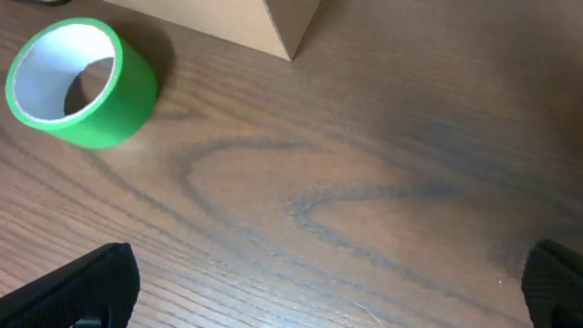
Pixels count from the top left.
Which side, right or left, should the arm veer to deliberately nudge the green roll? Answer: left
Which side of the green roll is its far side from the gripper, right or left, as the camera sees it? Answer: left
